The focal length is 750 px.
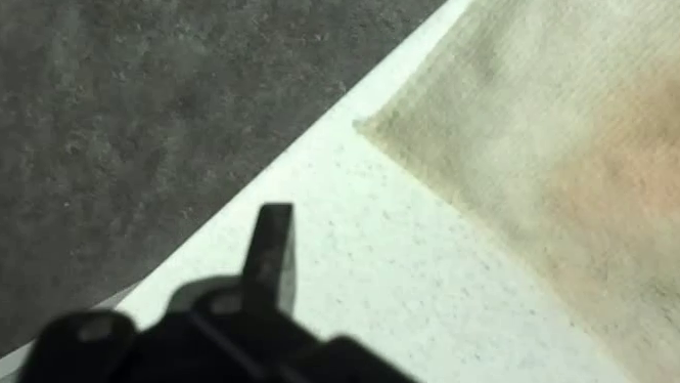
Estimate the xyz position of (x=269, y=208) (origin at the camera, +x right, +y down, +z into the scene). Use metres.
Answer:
(-0.014, 0.003, 0.154)

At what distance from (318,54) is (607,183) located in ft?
4.19

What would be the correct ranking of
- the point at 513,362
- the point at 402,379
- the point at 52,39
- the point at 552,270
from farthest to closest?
the point at 52,39, the point at 513,362, the point at 552,270, the point at 402,379

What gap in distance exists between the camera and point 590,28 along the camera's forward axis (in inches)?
8.27

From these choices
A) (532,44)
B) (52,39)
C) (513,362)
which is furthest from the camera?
(52,39)

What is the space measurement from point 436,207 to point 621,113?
7.9 centimetres

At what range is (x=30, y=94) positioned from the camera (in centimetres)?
226.7

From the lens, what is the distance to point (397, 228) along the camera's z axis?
0.947 ft

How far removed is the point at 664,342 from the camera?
235 mm

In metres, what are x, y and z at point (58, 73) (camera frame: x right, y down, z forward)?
(-0.797, -0.337, 2.119)

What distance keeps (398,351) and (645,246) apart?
12.1cm

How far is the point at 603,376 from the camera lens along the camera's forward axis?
254 mm

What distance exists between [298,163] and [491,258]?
0.09 m

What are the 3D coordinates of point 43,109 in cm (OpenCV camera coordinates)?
(-88.5, -24.8, 224.1)

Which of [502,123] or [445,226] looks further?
[445,226]

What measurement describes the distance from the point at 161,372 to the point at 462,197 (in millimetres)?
166

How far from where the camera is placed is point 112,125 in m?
2.03

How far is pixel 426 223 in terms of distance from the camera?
0.28 metres

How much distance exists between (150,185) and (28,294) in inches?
42.96

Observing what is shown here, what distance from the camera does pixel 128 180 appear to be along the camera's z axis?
2.08 meters

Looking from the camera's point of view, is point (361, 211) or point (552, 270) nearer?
point (552, 270)

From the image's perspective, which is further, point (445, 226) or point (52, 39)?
point (52, 39)

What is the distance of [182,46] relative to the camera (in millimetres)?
1723
